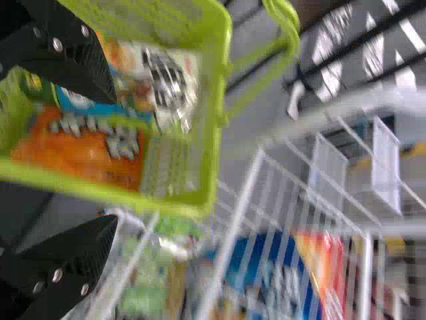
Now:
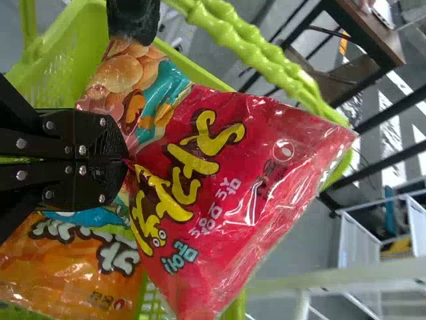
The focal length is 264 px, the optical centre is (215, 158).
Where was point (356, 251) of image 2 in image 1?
[325, 167]
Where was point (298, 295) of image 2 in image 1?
[256, 147]
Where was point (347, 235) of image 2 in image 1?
[320, 153]
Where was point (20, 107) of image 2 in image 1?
on the gripper
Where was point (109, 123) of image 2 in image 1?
moved
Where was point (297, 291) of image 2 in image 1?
[255, 145]
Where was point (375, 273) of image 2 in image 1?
[304, 118]
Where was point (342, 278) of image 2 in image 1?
[284, 127]
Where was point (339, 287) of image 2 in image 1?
[283, 134]
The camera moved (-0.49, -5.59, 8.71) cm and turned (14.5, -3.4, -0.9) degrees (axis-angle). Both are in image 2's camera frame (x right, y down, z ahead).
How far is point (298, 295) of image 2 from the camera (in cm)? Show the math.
Same point in image 1: (256, 147)
Lens distortion: small
With the camera's turn undone = (256, 147) rotated by (-14.5, 3.4, 0.9) degrees = (273, 216)
Parallax in y = 216 - 295 = -79 px
Pixels from centre = 216 - 158 = 58 px
Depth = (focal length * move down - pixels from centre * move ahead) / parallax = (264 * (-5.59) - 58 * 8.71) / (-79) = (-1475.76 - 505.18) / (-79) = -1980.94 / (-79) = 25.1 cm
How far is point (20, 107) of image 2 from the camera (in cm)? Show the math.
Same point in image 1: it moves with the camera, so can't triangulate
Depth ≈ 10.0 cm
